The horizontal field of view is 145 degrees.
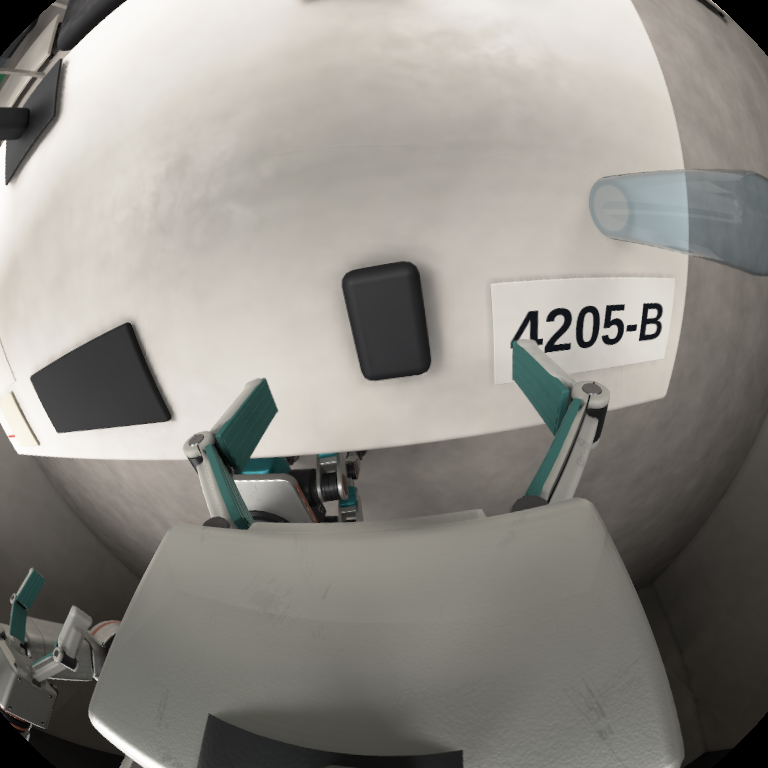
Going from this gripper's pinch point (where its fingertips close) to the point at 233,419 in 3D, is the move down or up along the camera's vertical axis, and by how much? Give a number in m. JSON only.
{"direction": "down", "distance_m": 0.021}

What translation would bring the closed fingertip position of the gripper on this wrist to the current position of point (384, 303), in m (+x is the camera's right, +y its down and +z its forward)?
(-0.002, -0.065, 0.082)

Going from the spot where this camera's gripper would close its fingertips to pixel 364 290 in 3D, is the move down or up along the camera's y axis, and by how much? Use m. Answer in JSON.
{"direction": "up", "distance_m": 0.075}

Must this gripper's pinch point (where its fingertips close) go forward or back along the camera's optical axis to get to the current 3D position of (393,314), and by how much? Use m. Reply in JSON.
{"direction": "forward", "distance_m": 0.086}

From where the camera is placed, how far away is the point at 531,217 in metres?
0.23

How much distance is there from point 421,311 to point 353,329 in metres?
0.06

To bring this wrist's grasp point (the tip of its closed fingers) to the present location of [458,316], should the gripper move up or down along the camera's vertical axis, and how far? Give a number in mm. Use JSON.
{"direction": "up", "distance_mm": 61}

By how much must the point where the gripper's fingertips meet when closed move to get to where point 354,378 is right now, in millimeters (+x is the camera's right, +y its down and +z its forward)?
(-33, -2, 147)

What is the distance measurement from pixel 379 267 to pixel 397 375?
0.10m

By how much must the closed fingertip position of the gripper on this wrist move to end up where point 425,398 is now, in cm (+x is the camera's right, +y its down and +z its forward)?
(4.3, 2.0, 15.5)

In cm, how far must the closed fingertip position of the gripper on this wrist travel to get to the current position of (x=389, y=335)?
10.3

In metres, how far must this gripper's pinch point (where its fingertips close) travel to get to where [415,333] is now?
0.11

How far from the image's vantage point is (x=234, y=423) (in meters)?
0.14

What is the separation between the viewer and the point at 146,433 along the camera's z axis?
1.246 ft

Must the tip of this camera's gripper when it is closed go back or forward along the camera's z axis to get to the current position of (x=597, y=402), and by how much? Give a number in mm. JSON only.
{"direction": "back", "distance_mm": 77}

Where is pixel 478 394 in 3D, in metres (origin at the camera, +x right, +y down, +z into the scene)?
(0.104, 0.012, 0.323)

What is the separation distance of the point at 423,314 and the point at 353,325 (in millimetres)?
63

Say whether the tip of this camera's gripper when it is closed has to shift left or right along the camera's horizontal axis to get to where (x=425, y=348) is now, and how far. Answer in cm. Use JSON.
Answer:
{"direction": "right", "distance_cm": 3.6}

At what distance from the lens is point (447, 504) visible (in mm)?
1493

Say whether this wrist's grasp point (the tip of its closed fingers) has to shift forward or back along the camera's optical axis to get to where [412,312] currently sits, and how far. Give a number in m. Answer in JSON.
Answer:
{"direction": "forward", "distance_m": 0.085}
